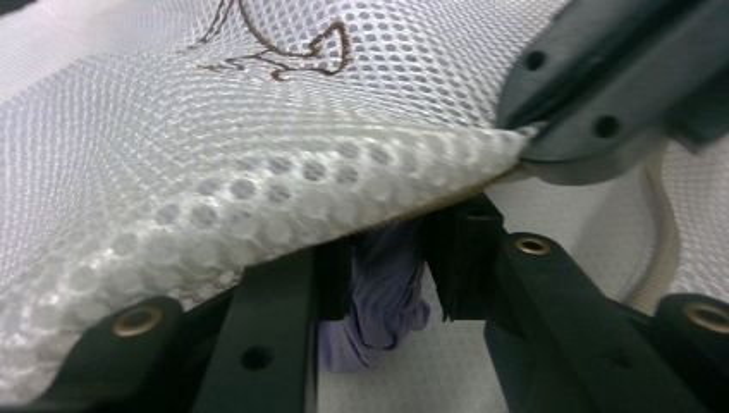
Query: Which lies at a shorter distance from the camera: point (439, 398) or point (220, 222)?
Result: point (220, 222)
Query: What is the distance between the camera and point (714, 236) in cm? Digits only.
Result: 13.5
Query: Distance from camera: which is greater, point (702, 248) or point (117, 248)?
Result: point (702, 248)
